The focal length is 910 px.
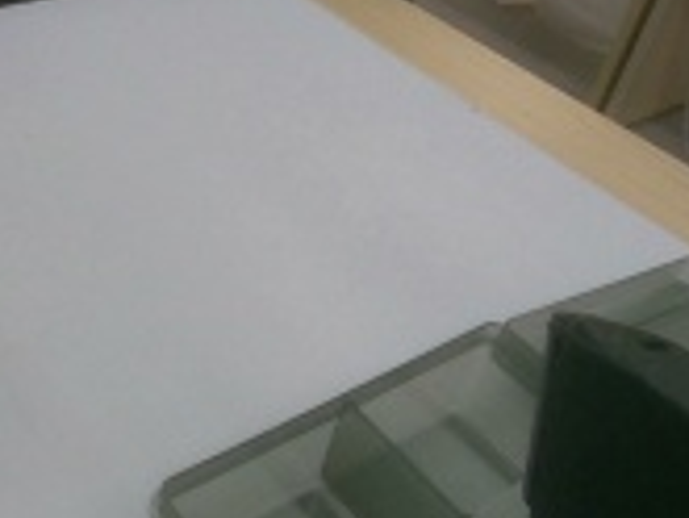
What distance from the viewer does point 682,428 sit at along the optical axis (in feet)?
0.270

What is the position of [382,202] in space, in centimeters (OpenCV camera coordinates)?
(1.4, -2.4, 41.1)

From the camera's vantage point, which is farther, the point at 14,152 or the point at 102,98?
the point at 102,98

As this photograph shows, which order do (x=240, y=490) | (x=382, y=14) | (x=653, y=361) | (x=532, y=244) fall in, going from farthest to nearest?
(x=382, y=14), (x=532, y=244), (x=240, y=490), (x=653, y=361)

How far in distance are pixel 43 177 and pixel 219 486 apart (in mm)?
188

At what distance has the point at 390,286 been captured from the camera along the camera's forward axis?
1.213 ft

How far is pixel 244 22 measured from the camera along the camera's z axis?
0.517 meters

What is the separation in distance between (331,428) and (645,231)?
0.740 ft

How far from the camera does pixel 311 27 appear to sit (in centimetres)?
52.9

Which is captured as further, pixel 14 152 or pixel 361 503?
pixel 14 152

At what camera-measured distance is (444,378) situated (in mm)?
294

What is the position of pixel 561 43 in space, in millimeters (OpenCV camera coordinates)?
(448, -460, 2118)

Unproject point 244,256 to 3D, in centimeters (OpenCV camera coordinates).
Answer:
(-4.1, -0.1, 36.2)

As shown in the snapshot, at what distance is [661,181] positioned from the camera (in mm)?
500

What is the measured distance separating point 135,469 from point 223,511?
3.9 centimetres

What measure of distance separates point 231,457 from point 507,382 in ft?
0.346

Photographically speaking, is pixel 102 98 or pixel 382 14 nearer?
pixel 102 98

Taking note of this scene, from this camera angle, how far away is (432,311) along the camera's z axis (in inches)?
14.32

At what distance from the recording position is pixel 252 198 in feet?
1.293

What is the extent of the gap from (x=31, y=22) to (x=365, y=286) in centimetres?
24.5

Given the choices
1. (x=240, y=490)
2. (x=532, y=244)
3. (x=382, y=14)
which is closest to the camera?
(x=240, y=490)

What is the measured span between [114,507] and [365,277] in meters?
0.149

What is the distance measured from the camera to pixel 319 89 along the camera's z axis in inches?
18.75
